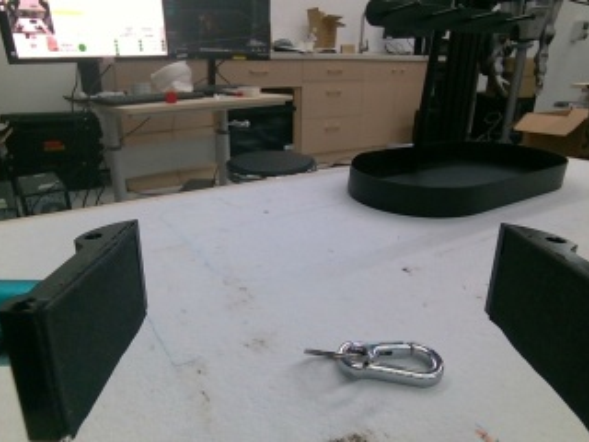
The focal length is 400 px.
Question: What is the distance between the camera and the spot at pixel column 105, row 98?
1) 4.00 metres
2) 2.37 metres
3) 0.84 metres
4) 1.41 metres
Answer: 4) 1.41 metres

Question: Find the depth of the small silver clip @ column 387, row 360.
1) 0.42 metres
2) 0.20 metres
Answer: 2) 0.20 metres

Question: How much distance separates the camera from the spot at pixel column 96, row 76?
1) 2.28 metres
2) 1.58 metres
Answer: 2) 1.58 metres

